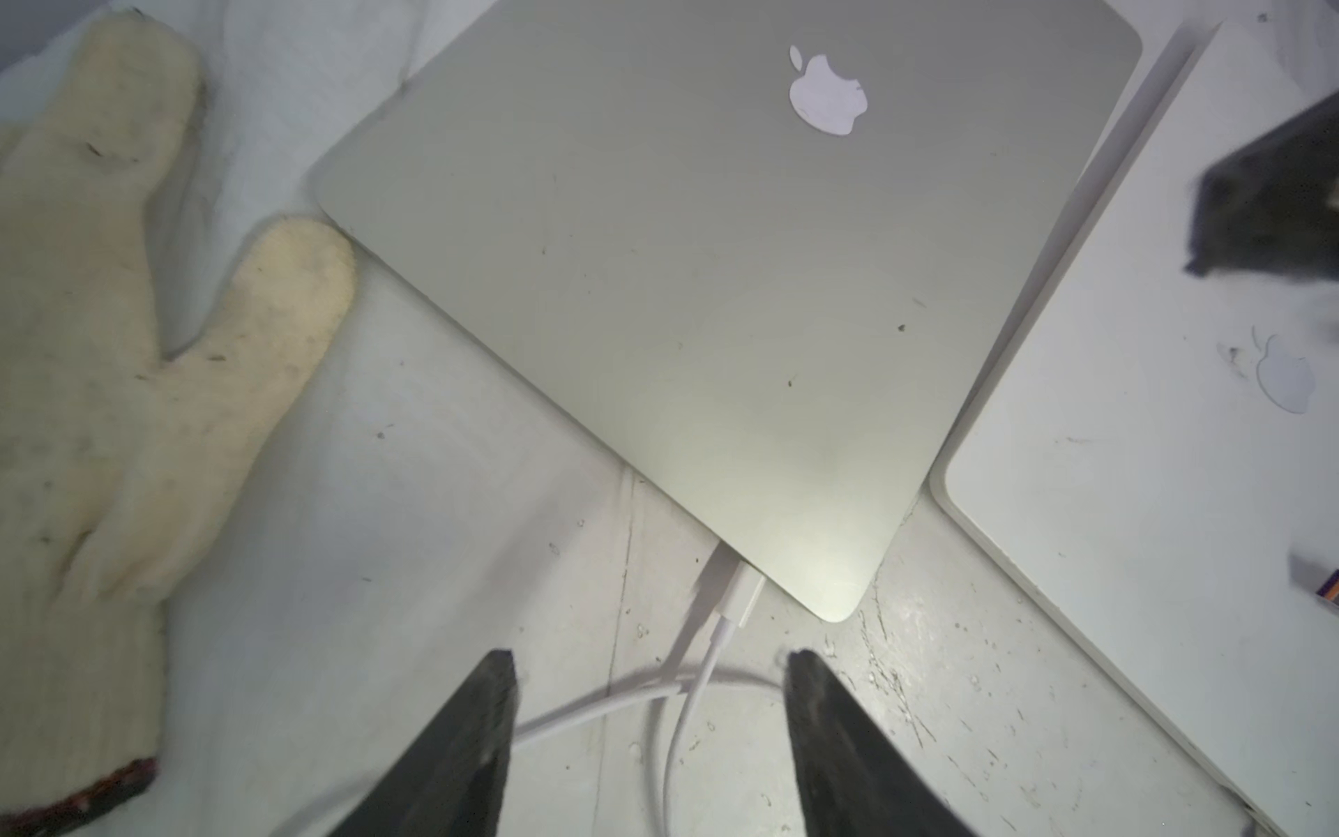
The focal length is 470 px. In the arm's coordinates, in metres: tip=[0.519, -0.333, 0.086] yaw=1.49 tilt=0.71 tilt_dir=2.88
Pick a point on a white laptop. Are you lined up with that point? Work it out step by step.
White laptop: pixel (727, 207)
Where the gripper would land, going straight down: (632, 620)
Gap right in the image: about 0.032 m
Gap up in the image: about 0.136 m
Image right, in the arm's axes = (cos(yaw), sin(yaw)) = (cos(1.49), sin(1.49)) = (0.081, 0.997)
Image up, in the arm's axes = (-sin(yaw), cos(yaw)) = (-0.997, 0.081)
Move = gap right * image right + gap up * image up = 0.032 * (0.081, 0.997) + 0.136 * (-0.997, 0.081) = (-0.133, 0.043) m
New position = tip + move = (0.519, -0.333) + (-0.133, 0.043) = (0.386, -0.290) m
Distance to move = sqrt((-0.133)^2 + 0.043^2) = 0.140 m
Lined up (within 0.02 m)? 0.140 >= 0.02, so no
